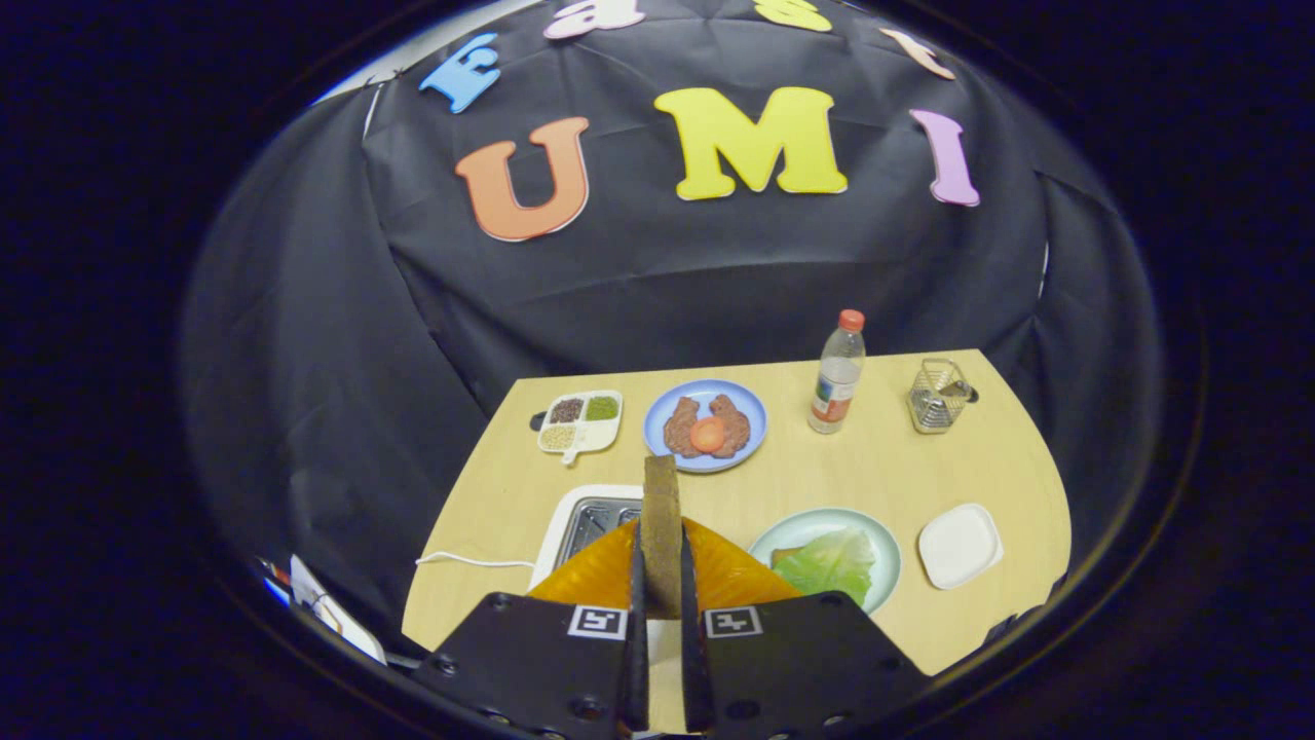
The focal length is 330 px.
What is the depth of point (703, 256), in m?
0.649
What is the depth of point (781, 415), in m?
0.560
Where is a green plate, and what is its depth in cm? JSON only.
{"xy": [805, 525], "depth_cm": 35.9}
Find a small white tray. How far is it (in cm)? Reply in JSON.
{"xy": [596, 433], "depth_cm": 56.5}
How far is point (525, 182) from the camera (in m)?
0.527
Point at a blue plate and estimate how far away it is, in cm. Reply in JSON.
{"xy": [701, 389], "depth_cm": 61.7}
